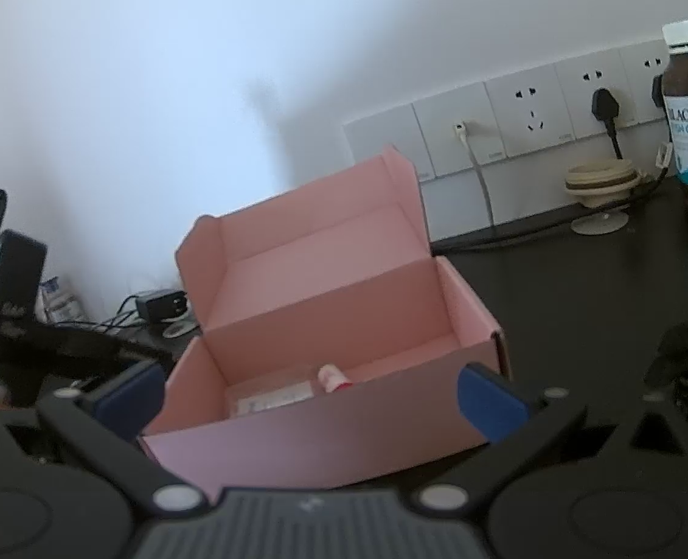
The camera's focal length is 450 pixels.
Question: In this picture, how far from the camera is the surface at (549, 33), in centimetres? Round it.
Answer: 40

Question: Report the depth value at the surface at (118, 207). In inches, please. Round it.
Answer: 24

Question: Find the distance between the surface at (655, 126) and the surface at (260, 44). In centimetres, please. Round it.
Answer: 47

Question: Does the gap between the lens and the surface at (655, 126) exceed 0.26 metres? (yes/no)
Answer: Yes.

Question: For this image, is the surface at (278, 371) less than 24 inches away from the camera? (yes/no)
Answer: Yes.

